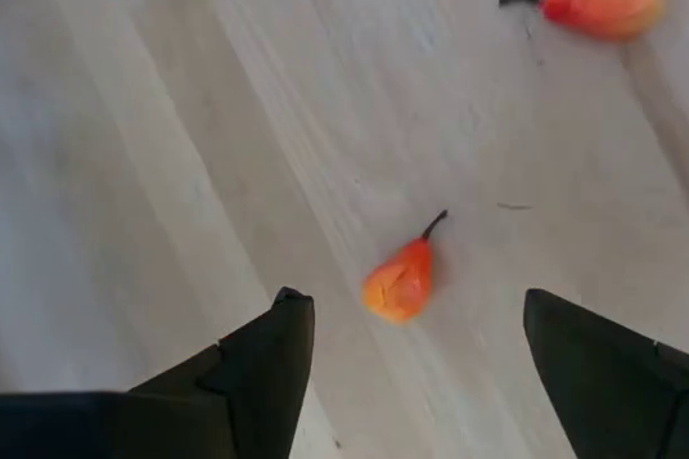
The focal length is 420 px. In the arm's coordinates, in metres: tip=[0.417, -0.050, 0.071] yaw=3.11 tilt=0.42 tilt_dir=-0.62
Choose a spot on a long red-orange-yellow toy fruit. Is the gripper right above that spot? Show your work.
Long red-orange-yellow toy fruit: at (399, 280)
Spot straight below the gripper: (463, 257)
Error right in the picture ≈ -0.022 m
Error up in the picture ≈ -0.008 m
Picture right, in the arm's axes = (cos(yaw), sin(yaw)) = (cos(3.11), sin(3.11)) = (-1.000, 0.032)
Picture up, in the arm's axes = (-sin(yaw), cos(yaw)) = (-0.032, -1.000)
Move = error right * picture right + error up * picture up = -0.022 * (-1.000, 0.032) + (-0.008) * (-0.032, -1.000) = (0.022, 0.007) m
New position = tip + move = (0.417, -0.050) + (0.022, 0.007) = (0.439, -0.043) m
Length of the move = sqrt(0.022^2 + 0.007^2) = 0.023 m
Lined up (within 0.02 m)? 0.023 >= 0.02, so no
